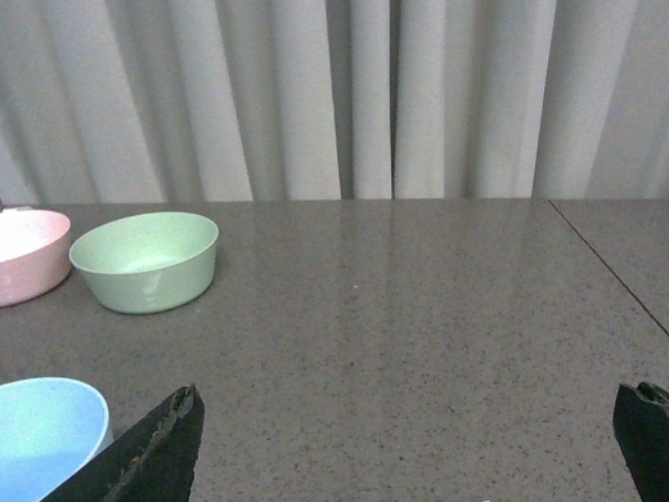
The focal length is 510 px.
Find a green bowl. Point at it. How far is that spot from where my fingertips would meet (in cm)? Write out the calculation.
Where the fingertips would meet: pixel (393, 396), depth ≈ 10.0 cm
Green bowl: pixel (125, 255), depth ≈ 46.7 cm
Ahead = object depth − fingertip depth = 46.7 − 10.0 = 36.7 cm
Right of the fingertips ≈ -21.7 cm
Down from the fingertips ≈ -4.6 cm
Distance = √(ahead² + right² + down²) = √(36.7² + (-21.7)² + (-4.6)²) = 42.9 cm
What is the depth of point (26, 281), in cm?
41.6
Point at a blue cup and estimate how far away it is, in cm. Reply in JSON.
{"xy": [19, 436], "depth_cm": 22.4}
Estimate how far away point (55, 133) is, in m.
0.62
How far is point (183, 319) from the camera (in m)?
0.40
